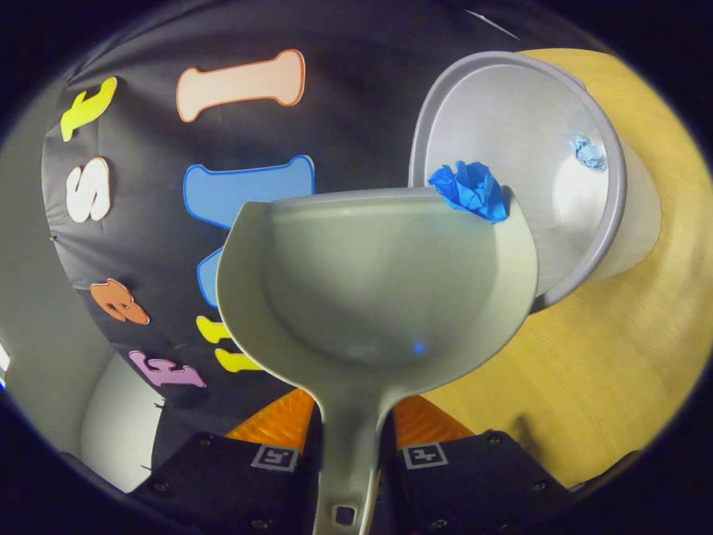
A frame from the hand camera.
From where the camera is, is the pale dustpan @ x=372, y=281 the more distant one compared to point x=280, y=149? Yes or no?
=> no
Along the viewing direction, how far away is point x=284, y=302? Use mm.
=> About 171 mm.
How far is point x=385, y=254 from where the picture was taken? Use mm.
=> About 172 mm from the camera.
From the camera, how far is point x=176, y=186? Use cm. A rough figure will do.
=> 45 cm from the camera.
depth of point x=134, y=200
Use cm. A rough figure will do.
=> Somewhere near 43 cm.
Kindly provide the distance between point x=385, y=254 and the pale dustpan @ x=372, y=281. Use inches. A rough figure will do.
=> approx 1 in
